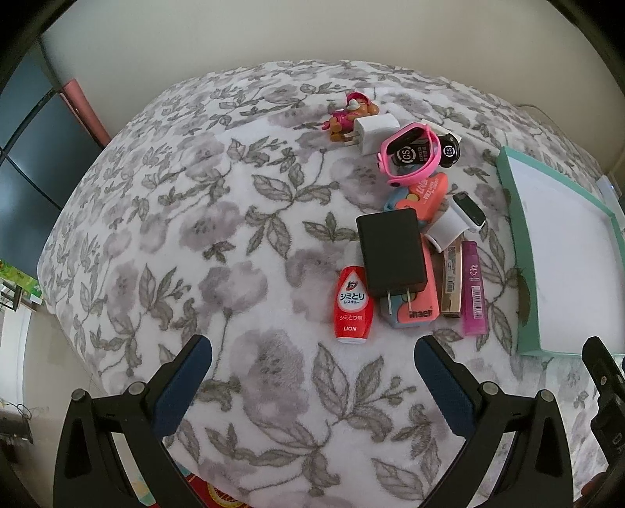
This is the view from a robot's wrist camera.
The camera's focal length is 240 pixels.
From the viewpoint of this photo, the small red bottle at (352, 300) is 16 cm away.
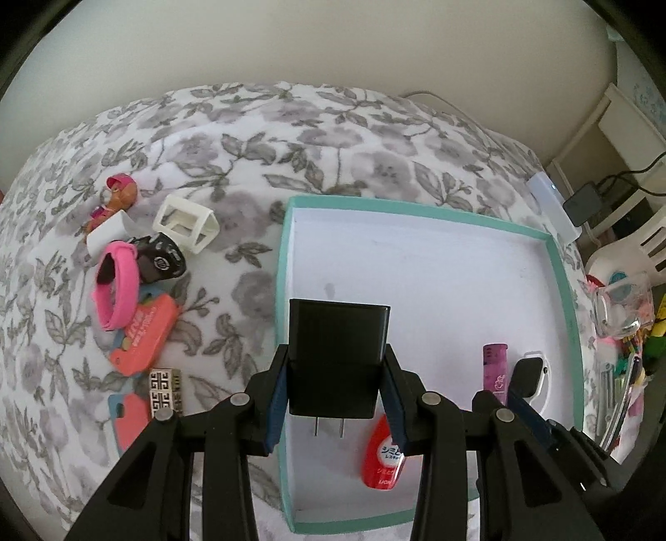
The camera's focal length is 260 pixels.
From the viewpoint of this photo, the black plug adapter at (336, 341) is 10 cm away.
